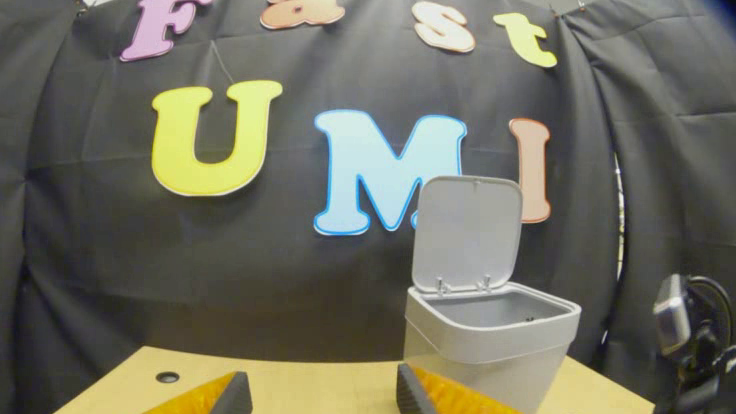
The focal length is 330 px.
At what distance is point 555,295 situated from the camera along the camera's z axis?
884mm

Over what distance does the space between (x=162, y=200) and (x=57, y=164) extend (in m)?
0.426

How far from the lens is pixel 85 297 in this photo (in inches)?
24.21

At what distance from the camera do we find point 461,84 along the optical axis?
0.831m

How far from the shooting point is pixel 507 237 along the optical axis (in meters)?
0.561

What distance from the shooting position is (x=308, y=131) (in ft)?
2.491

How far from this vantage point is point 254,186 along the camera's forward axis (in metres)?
0.728

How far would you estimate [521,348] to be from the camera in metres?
0.334

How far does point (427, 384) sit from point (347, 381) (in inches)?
26.34

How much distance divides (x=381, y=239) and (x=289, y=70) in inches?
21.98

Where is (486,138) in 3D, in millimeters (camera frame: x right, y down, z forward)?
(336, -220, 839)

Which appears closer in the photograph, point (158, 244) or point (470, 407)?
point (470, 407)

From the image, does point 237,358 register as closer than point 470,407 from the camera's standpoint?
No

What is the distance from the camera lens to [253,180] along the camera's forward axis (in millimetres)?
728

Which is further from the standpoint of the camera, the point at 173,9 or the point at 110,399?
the point at 173,9

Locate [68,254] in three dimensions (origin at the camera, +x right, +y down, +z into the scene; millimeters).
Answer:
(-849, 134, 605)

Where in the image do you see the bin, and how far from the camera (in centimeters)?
(492,344), 32.7 centimeters

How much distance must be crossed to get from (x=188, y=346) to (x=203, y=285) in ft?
0.719
